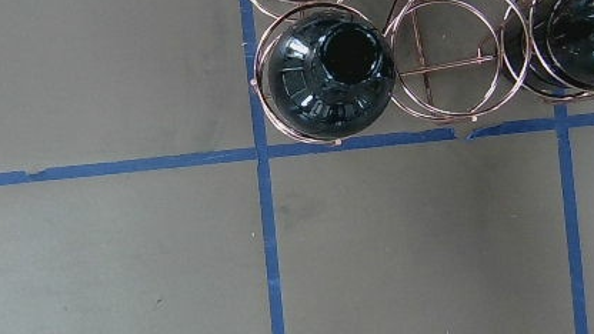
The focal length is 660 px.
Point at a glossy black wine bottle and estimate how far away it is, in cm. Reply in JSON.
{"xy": [330, 72], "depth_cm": 27.1}
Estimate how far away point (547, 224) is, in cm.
52.1
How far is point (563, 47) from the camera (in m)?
0.389
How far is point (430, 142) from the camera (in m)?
0.523
